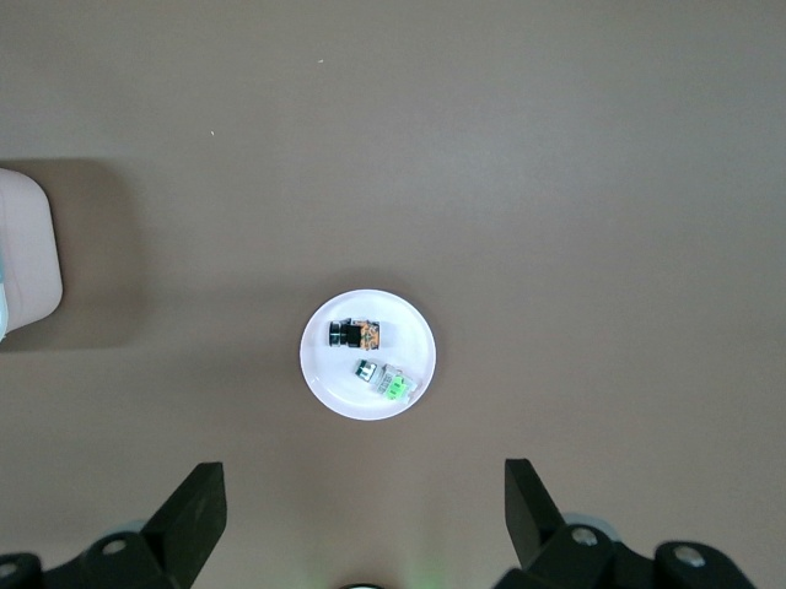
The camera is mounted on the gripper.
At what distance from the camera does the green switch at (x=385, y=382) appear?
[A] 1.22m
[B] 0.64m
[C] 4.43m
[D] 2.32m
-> [B] 0.64m
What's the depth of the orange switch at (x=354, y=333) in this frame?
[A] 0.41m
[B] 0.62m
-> [B] 0.62m
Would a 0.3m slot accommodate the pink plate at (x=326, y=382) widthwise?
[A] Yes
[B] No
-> [A] Yes
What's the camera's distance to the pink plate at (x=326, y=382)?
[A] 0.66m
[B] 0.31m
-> [A] 0.66m
